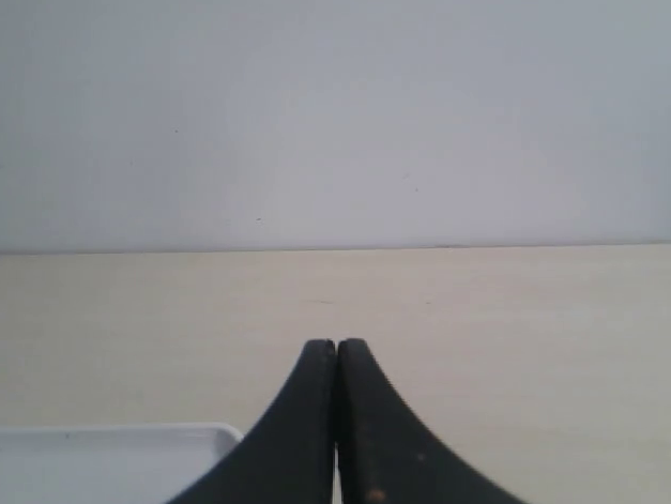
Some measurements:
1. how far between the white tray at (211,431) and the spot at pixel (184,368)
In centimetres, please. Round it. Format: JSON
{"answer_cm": 10}
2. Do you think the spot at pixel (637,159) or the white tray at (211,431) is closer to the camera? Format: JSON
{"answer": "white tray at (211,431)"}
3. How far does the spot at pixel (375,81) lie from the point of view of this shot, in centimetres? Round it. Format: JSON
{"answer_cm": 64}
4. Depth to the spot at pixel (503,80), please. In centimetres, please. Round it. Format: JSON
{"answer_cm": 63}
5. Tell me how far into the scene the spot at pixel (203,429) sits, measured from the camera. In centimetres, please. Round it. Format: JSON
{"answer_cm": 41}
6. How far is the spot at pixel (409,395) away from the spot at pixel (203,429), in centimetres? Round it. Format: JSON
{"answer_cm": 17}
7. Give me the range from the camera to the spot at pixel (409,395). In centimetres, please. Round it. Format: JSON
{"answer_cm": 46}
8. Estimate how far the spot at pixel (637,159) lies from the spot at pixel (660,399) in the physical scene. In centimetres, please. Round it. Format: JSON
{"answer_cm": 34}
